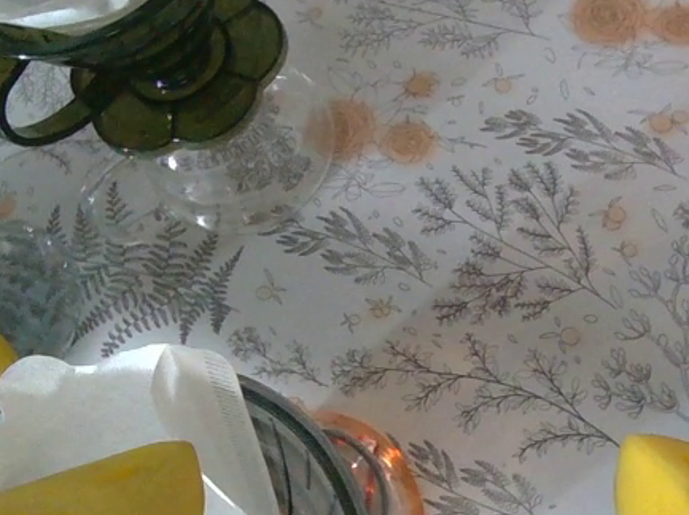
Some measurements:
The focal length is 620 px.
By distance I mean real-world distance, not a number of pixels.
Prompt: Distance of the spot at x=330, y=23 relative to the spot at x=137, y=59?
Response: 7.7 in

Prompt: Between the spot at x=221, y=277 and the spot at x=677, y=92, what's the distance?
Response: 10.7 in

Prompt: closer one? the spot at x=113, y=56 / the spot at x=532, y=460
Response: The spot at x=113, y=56

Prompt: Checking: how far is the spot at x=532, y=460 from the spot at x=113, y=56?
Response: 9.5 in

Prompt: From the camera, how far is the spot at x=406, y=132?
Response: 13.9 in

